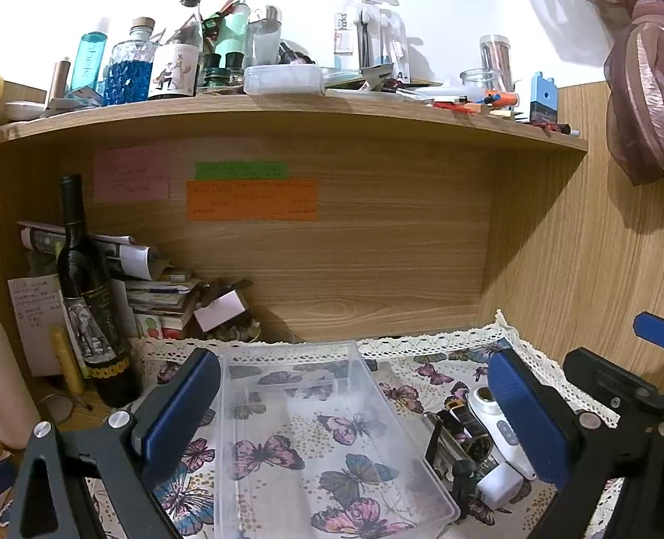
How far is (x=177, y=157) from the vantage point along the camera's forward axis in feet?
1.414

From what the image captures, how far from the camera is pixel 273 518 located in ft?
0.713

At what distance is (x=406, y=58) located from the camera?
1.334 feet

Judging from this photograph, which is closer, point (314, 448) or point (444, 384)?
point (314, 448)

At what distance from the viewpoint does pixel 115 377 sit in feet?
1.058

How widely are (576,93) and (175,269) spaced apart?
0.648 meters

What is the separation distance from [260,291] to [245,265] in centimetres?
4.9

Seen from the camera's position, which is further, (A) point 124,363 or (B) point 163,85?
(A) point 124,363

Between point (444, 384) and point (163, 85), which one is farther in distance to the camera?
point (444, 384)

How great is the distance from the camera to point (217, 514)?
205mm

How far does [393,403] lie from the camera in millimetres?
380

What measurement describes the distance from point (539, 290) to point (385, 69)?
0.383 meters

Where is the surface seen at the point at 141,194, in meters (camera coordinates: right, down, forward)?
(-0.304, -0.115, 0.436)

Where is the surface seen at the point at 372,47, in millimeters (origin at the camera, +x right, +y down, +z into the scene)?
(53, -324, 388)

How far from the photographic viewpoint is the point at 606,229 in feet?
0.930

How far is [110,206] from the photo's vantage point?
16.93 inches

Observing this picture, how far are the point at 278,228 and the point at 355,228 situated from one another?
121mm

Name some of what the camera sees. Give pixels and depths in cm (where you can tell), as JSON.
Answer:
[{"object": "dark wine bottle", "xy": [90, 304], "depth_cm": 28.9}, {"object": "cluttered shelf", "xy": [276, 105], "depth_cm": 24.3}, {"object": "white cube charger", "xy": [500, 484], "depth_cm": 21.1}, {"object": "clear plastic bin", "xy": [323, 450]}]
